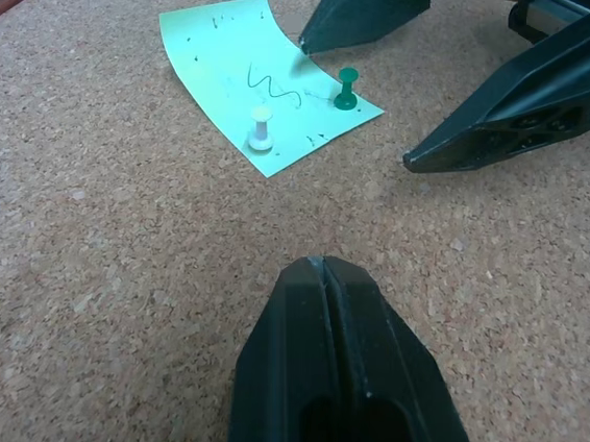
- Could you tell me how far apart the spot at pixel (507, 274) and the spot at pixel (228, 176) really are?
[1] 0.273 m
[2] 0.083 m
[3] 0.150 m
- [2]
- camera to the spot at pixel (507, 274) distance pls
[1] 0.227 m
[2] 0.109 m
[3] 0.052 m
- [2]
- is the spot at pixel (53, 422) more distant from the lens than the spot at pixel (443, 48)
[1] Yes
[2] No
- [2]
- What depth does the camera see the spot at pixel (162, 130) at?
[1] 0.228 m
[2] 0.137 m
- [2]
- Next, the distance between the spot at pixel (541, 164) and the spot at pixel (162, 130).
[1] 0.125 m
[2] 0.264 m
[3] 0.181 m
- [1]
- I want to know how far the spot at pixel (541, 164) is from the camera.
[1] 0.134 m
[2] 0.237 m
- [1]
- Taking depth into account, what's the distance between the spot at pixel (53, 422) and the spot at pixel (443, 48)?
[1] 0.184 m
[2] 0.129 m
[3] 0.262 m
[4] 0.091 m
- [1]
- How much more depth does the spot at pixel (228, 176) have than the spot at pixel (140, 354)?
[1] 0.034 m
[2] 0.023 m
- [1]
